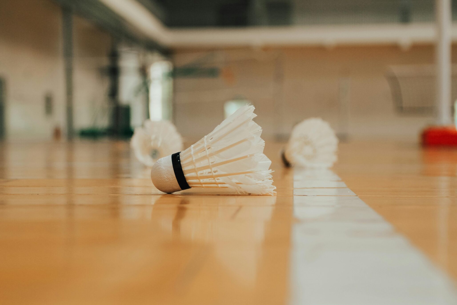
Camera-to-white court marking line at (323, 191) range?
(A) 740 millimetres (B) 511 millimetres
(B) 511 millimetres
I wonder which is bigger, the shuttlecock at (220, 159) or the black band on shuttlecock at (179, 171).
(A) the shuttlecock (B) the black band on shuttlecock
(A) the shuttlecock
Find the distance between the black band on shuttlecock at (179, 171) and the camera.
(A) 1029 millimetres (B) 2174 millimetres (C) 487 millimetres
(C) 487 millimetres
